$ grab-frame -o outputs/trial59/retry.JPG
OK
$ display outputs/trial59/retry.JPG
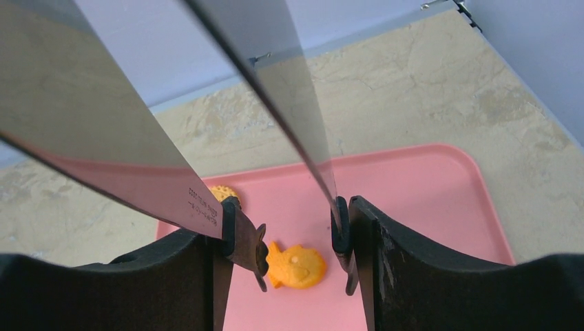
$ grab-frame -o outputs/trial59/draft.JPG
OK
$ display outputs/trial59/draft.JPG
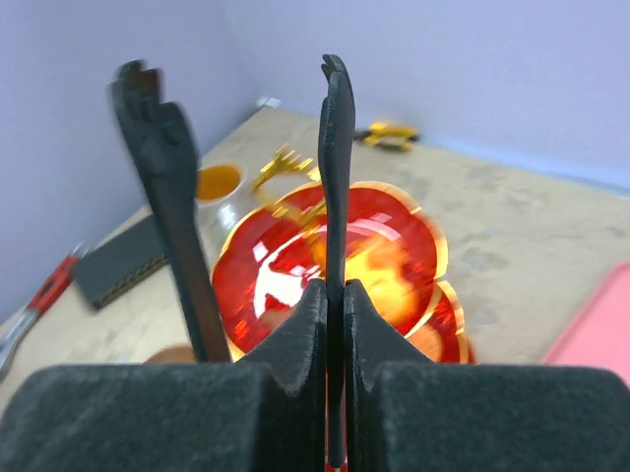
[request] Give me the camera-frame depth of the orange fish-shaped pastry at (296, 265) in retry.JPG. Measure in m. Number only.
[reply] 0.250
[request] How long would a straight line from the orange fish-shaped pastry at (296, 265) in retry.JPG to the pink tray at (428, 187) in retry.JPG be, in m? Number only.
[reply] 0.137
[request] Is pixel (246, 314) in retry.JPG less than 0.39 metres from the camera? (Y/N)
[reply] Y
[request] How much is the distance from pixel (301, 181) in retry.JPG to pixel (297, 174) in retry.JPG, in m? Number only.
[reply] 0.010
